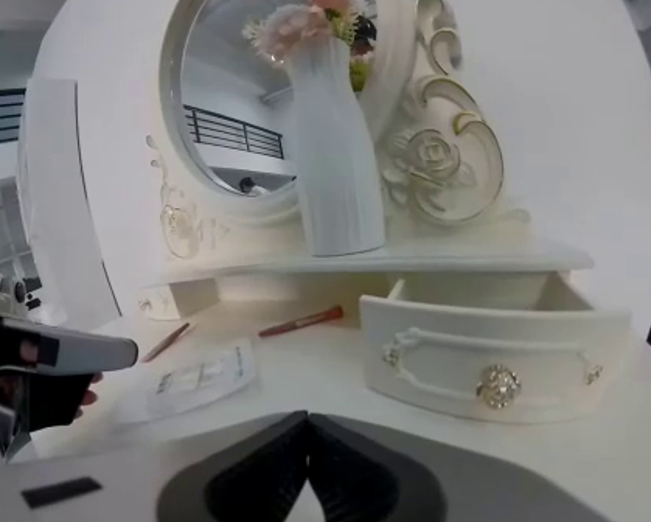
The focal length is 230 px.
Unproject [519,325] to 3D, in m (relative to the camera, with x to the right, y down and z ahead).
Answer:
(0.099, 0.029, 0.097)

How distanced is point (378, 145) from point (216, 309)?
0.389m

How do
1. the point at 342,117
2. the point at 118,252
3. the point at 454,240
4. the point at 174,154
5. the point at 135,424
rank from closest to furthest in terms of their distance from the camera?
the point at 135,424 → the point at 342,117 → the point at 454,240 → the point at 174,154 → the point at 118,252

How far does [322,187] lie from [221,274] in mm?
177

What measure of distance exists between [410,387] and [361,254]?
13.5cm

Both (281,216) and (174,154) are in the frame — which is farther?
(174,154)

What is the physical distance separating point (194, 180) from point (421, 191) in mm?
402

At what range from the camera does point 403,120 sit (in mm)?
275

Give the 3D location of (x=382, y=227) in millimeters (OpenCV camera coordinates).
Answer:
(63, -38, 259)

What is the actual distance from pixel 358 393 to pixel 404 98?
331 millimetres

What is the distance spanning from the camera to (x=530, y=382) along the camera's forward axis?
9.5 cm

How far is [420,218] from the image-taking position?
0.978 ft

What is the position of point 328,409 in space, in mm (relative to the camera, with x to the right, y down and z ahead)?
(3, 109, 151)

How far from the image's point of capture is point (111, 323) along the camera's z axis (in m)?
0.453

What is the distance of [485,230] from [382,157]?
0.158m

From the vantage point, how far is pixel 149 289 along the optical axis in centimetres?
40.0

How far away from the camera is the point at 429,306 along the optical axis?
128 mm

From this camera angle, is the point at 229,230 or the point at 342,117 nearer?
the point at 342,117

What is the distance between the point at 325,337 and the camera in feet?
0.852

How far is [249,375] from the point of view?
0.203 m

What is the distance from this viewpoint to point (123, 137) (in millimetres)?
541

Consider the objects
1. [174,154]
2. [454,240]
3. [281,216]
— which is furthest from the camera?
[174,154]

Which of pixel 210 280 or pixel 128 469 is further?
pixel 210 280
